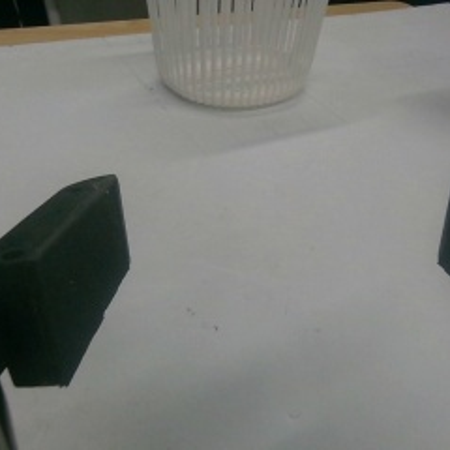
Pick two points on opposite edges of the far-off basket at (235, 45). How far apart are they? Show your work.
Physical size ≈ 11.9 cm
Edge pixels: (156, 53), (314, 53)
Size in the image = 314 - 156 = 158 px
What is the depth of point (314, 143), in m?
0.293
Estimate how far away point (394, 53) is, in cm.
45.3
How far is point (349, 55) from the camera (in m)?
0.430
